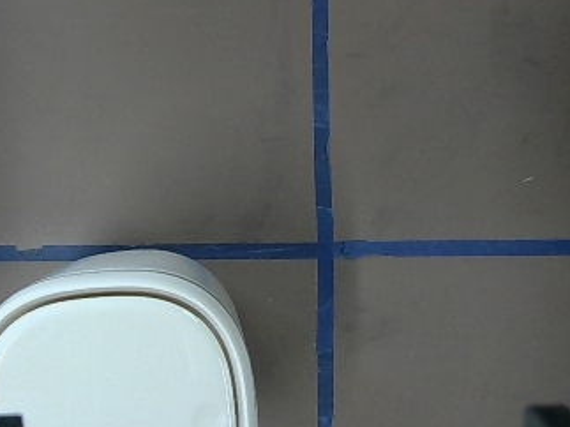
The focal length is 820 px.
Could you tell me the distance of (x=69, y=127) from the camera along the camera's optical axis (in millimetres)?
491

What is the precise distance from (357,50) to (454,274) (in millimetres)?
150

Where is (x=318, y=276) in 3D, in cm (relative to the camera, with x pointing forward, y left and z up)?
(51.2, -2.0, -3.8)

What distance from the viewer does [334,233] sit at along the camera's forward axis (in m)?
0.51

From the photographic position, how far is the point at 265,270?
509mm

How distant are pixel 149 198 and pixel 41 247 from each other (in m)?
0.07

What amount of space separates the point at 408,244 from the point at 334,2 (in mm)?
156

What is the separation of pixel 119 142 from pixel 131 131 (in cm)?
1.0

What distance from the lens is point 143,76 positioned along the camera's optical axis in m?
0.49

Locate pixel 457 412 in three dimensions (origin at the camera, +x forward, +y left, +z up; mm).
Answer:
(526, -105, -120)

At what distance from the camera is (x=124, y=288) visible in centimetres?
38.1

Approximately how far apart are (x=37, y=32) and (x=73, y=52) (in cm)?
2.5

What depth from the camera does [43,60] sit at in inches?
19.14

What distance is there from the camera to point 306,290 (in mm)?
512

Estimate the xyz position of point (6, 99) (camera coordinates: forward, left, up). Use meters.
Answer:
(0.486, 0.171, 0.069)

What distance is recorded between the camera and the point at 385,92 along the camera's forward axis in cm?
50.4

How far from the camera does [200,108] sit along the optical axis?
0.50 m

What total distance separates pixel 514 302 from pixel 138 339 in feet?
0.82
